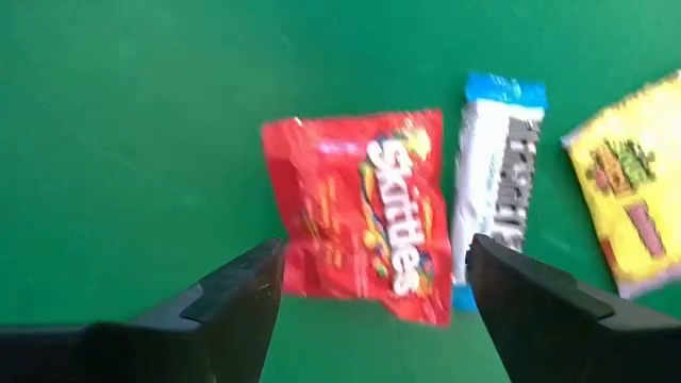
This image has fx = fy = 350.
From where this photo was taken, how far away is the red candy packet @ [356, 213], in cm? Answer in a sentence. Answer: The red candy packet @ [356, 213] appears at a camera distance of 12.8 centimeters.
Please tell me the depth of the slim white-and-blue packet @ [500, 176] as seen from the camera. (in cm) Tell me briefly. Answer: The slim white-and-blue packet @ [500, 176] sits 13.2 centimeters from the camera.
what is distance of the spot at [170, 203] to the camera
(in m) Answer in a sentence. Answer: The camera sees the spot at [170, 203] at a depth of 0.139 meters.
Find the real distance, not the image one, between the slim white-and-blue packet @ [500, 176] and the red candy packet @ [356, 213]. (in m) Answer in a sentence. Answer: The estimated distance from the red candy packet @ [356, 213] to the slim white-and-blue packet @ [500, 176] is 0.057 meters.
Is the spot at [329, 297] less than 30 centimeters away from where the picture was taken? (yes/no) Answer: yes
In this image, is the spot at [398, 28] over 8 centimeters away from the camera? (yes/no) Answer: yes
